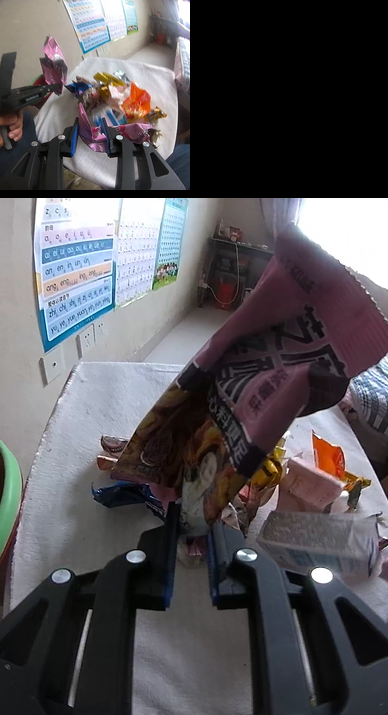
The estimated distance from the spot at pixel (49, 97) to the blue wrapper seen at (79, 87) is 18.8 cm.
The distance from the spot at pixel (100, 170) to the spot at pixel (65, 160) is 11.4 cm.
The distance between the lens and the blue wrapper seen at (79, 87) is 32.5 cm.
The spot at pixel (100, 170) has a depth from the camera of 18.2 cm.
